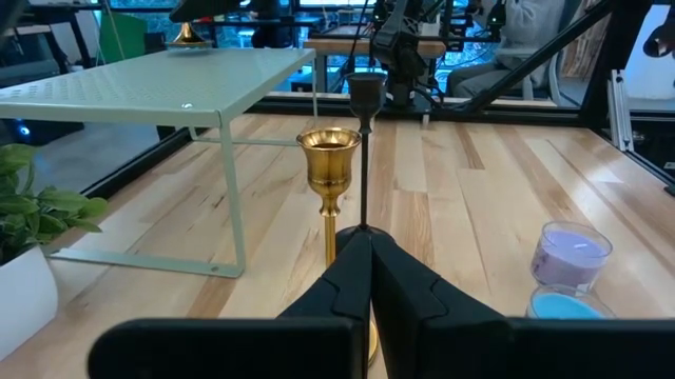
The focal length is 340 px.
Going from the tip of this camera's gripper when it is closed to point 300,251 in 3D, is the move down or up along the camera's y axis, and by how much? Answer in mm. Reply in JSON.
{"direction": "down", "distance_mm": 40}

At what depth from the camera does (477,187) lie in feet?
1.511

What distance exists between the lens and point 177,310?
0.285 meters

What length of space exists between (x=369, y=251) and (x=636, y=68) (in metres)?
0.860

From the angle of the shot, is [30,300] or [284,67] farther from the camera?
[284,67]

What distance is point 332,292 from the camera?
0.068 m

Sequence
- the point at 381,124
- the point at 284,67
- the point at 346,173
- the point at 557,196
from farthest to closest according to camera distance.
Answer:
1. the point at 381,124
2. the point at 557,196
3. the point at 284,67
4. the point at 346,173

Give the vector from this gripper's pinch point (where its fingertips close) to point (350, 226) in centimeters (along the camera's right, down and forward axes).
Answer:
(0.2, 1.7, 26.1)

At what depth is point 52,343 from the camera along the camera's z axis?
25.8 centimetres

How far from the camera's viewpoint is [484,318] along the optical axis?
0.056 meters

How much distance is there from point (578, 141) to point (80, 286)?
29.15 inches

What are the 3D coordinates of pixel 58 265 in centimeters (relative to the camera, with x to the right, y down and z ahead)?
(-27.7, 7.2, 33.3)

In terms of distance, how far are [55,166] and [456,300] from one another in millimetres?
3581

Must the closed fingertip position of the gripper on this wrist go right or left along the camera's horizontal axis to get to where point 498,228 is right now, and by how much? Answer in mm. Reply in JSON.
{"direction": "right", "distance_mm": 167}

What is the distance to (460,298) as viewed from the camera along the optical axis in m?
0.065

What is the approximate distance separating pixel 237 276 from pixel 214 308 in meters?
0.040

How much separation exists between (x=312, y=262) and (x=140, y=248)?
184 millimetres

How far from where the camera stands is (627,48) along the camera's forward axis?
1.901 feet

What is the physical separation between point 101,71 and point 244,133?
0.282 m

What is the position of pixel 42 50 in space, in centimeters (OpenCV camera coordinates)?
(-304.0, -146.9, 345.9)

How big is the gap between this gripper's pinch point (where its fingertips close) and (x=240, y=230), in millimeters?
219

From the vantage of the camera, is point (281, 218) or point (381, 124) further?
point (381, 124)

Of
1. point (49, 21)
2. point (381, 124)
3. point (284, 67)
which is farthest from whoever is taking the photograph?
point (49, 21)

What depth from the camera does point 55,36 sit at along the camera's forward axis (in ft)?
11.633

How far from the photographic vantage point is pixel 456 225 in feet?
1.268

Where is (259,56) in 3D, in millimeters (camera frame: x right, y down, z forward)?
(-109, -187, 463)

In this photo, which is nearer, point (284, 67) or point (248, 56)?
point (284, 67)
